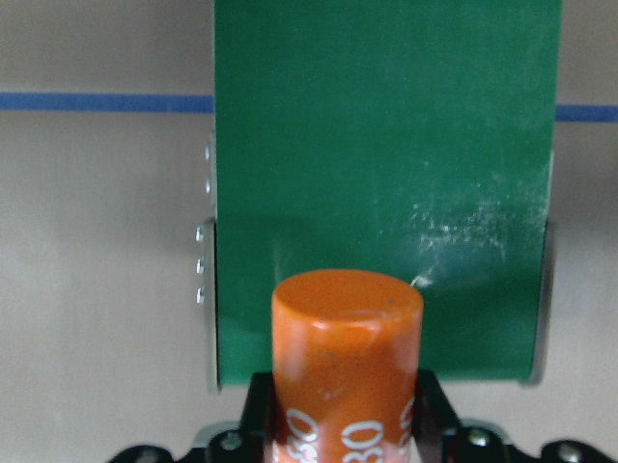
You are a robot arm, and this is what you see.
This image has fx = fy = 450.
The camera sees point (589,406) at a depth of 11.6 inches.
The depth of point (530,151) exceeds that of point (291,408) by 2.4 inches.
Subtracting the depth of point (511,69) from that of point (141,435) gives 3.6 inches.
